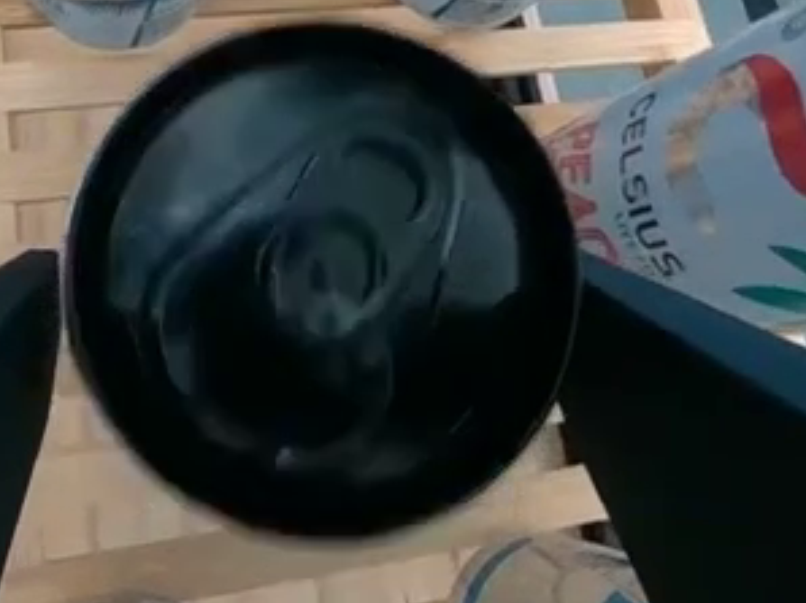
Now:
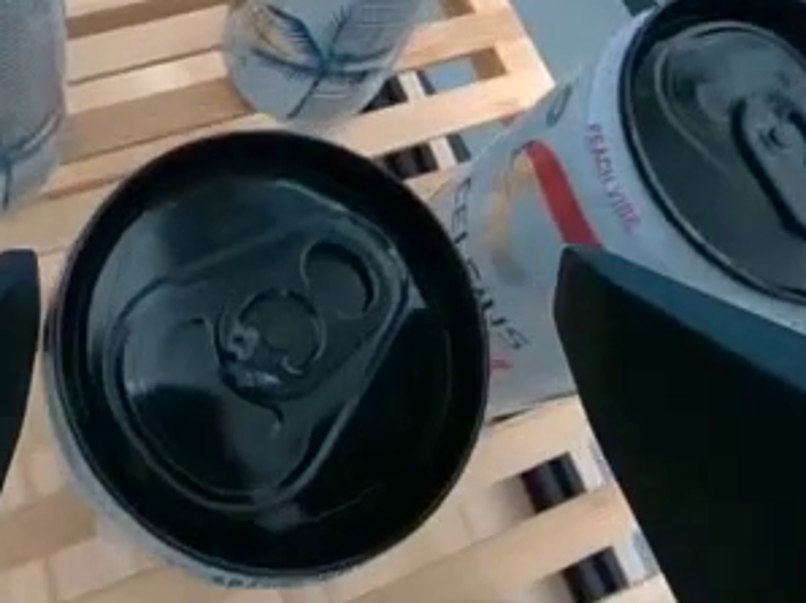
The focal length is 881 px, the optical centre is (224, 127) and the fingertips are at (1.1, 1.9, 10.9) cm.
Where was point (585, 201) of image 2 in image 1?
out of view
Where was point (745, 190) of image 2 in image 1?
out of view
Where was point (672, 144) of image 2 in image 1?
out of view
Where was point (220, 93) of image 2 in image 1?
out of view
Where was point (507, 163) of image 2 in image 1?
[715, 77]
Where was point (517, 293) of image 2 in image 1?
[691, 216]
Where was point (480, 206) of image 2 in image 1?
[666, 120]
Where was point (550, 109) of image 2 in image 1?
[788, 23]
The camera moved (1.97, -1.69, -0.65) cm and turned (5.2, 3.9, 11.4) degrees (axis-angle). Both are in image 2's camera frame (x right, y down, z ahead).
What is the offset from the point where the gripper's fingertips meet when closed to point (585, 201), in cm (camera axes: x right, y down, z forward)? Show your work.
In image 1: out of view, so can't triangulate
Depth ≈ 13.7 cm
Right of the camera = (x - centre x) * depth / focal length = (585 - 224) * 13.7 / 881 = 5.6 cm
Down from the camera = (y - centre y) * depth / focal length = (201 - 127) * 13.7 / 881 = 1.2 cm
Offset = (right, down, depth) - fingertips = (5.6, 1.2, 13.7) - (1.1, 1.9, 10.9) = (4.5, -0.7, 2.8) cm
Would closing now pinch that exact spot? no
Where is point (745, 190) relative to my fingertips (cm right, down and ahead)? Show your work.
In image 1: out of view, so can't triangulate
Depth ≈ 12.9 cm
Right of the camera = (x - centre x) * depth / focal length = (745 - 224) * 12.9 / 881 = 7.6 cm
Down from the camera = (y - centre y) * depth / focal length = (190 - 127) * 12.9 / 881 = 0.9 cm
Offset = (right, down, depth) - fingertips = (7.6, 0.9, 12.9) - (1.1, 1.9, 10.9) = (6.5, -1.0, 2.0) cm
Would closing now pinch that exact spot? no
